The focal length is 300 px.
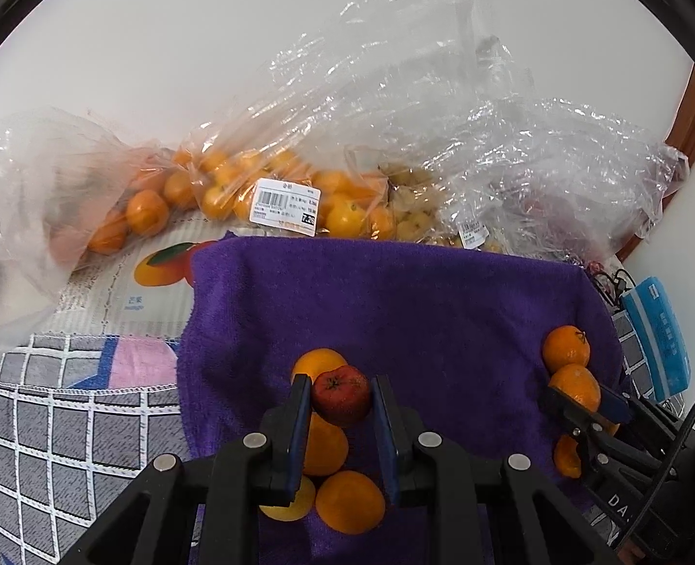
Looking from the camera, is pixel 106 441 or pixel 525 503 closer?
pixel 525 503

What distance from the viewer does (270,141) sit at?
207 millimetres

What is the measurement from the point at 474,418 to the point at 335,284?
12.7 centimetres

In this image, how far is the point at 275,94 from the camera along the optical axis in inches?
7.15

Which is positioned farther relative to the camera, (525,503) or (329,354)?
(329,354)

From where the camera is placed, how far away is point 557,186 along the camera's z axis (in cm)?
19.9

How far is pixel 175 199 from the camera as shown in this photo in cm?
22.5

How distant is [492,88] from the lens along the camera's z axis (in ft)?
0.654

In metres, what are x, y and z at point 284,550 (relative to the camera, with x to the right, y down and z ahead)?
(-0.029, 0.123, 0.095)

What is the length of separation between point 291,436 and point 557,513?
7.5 centimetres

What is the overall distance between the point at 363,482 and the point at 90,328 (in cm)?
20.5

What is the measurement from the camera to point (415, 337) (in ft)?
0.642

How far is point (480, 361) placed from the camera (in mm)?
194

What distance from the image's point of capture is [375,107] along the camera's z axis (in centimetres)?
20.7

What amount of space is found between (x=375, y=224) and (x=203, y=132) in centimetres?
17.1

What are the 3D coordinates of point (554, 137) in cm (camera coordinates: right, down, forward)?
(16.9, -12.3, 18.1)

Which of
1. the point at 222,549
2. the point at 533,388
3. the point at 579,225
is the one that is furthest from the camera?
the point at 579,225

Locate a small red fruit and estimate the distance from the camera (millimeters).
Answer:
[342,394], 102 millimeters
